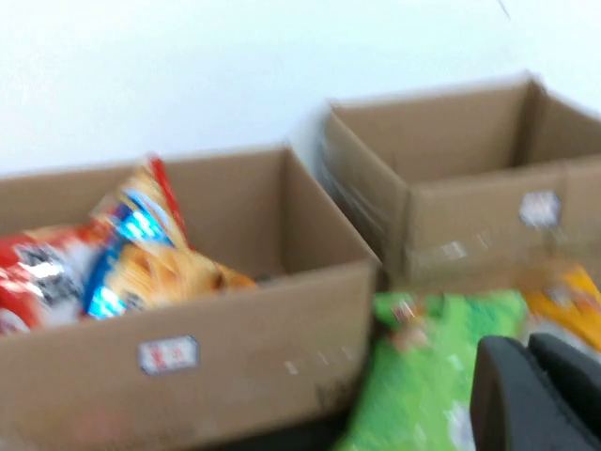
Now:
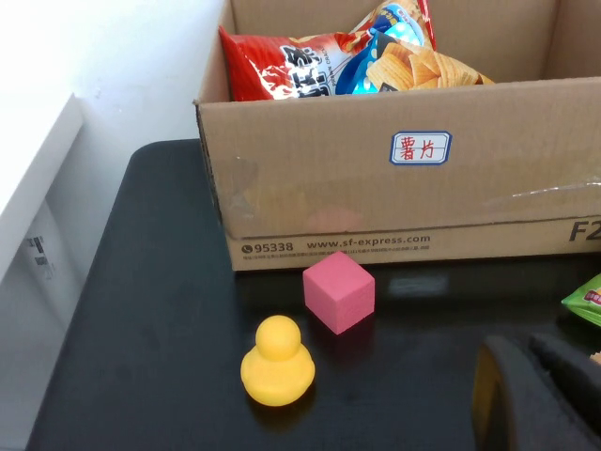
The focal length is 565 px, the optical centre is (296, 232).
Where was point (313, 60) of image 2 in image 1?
[54, 261]
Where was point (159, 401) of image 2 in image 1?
out of view
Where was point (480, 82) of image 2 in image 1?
[219, 277]
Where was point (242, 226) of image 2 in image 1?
out of view
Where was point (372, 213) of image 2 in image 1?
[131, 418]
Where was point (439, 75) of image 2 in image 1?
[179, 276]
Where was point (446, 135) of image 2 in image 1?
[192, 342]
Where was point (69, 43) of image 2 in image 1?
out of view
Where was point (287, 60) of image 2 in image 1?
[25, 262]
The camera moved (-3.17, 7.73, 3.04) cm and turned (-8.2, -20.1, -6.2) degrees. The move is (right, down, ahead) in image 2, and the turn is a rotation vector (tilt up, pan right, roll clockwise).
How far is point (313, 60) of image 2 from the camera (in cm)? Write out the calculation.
Same point in image 1: (54, 261)
Lens distortion: small
Without the rotation = (54, 261) rotated by (8.2, 20.1, 6.2) degrees = (267, 166)
Parallax in y = 166 - 60 = 106 px
Pixels from centre = 166 - 232 = -66 px
Depth = (focal length * move down - pixels from centre * move ahead) / parallax = (565 * 7.73 - (-66) * 3.04) / 106 = (4367.45 - (-200.64)) / 106 = 4568.09 / 106 = 43.1 cm
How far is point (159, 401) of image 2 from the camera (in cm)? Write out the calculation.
Same point in image 1: out of view, so can't triangulate
Depth: about 35.3 cm
